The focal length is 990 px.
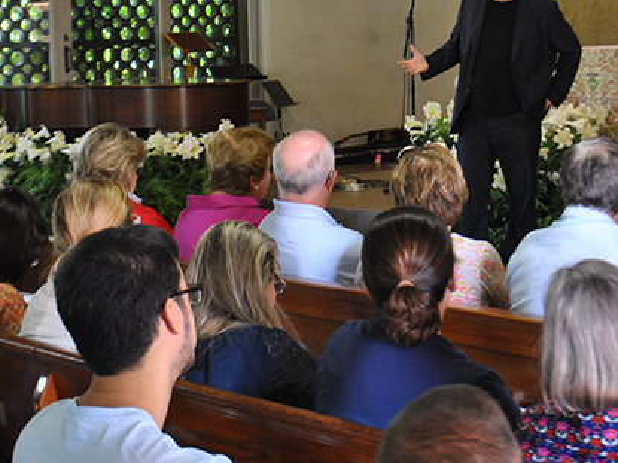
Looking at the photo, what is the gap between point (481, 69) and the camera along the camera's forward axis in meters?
4.40

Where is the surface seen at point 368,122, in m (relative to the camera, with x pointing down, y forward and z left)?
(-1.10, 10.07, -0.60)

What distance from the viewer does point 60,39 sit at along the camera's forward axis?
8.34 metres

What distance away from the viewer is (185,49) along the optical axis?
7.76m

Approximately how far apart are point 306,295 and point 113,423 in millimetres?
1312

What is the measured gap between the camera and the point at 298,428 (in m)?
1.62

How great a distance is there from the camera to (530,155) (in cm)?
429

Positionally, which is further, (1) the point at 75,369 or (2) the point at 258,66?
(2) the point at 258,66

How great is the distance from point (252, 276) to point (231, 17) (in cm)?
773

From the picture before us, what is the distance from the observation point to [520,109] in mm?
4343

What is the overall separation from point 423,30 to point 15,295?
8219 mm

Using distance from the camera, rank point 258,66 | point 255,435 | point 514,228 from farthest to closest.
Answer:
1. point 258,66
2. point 514,228
3. point 255,435

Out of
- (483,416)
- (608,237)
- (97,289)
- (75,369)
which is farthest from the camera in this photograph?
(608,237)

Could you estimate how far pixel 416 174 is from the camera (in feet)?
9.35

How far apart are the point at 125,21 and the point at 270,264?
7.22 meters

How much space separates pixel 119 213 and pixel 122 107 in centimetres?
399

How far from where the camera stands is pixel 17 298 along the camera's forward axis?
2.66m

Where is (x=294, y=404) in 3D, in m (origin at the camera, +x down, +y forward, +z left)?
(0.34, 1.94, 0.03)

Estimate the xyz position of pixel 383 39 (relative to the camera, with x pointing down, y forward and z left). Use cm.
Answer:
(-196, 1012, -76)

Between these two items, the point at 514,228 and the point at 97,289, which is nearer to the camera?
the point at 97,289

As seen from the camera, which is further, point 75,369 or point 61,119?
point 61,119

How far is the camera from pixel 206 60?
366 inches

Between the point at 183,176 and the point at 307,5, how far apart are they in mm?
5150
